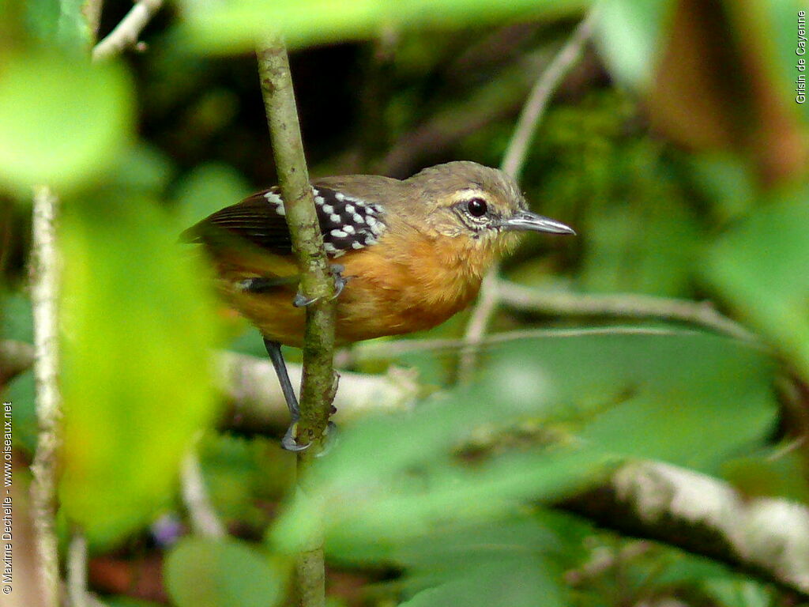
Query: what depth is the bird at (370,251) at
Result: Approximately 30.4 cm.
Query: Please give distance of the spot at pixel (133,360) from the vertical plant stem at (516,167).
Result: Approximately 24.8 cm.
Query: Need to know if the vertical plant stem at (516,167) is further from the camera than the spot at pixel (133,360).
Result: Yes.
Query: The spot at pixel (499,237) — depth?
Result: Approximately 32.3 cm.
Query: Estimate the real-world distance between the spot at pixel (641,390) and the bird at (370,251).
Result: Approximately 14.0 cm.
Query: Say the depth of the spot at pixel (641,390).
Result: Approximately 17.0 cm.
Query: What's the depth to the spot at pixel (138,247)?
Result: Approximately 14.9 cm.
Query: Measure the spot at pixel (138,247) to the spot at pixel (499,237), straight line.
Result: Approximately 18.1 cm.
